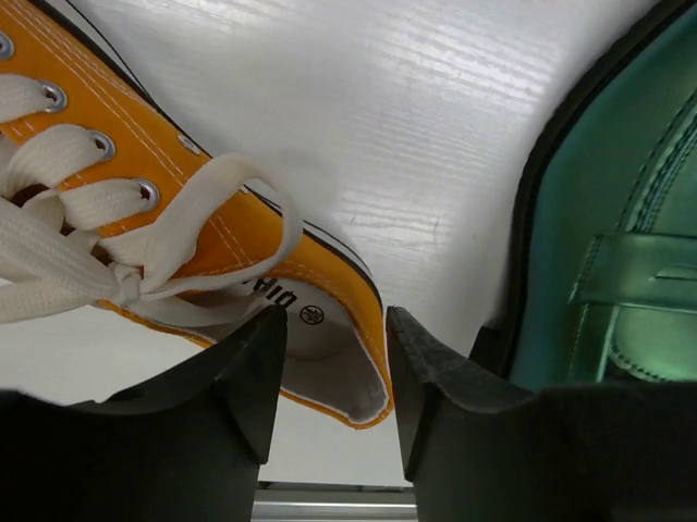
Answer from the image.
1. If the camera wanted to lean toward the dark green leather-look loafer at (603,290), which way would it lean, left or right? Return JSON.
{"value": "right"}
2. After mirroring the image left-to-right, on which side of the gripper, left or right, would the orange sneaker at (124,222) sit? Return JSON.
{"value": "right"}
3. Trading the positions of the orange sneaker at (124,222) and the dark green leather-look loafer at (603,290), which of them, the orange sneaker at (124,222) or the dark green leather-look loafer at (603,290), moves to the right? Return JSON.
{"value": "the orange sneaker"}
